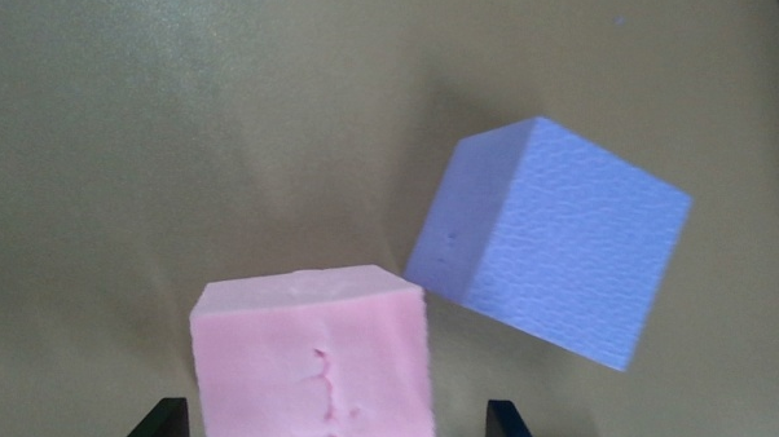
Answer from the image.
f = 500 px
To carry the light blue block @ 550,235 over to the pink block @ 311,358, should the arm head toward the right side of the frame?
No.
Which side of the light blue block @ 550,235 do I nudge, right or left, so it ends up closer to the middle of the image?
Right.
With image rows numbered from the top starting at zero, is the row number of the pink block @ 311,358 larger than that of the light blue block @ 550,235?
Yes.
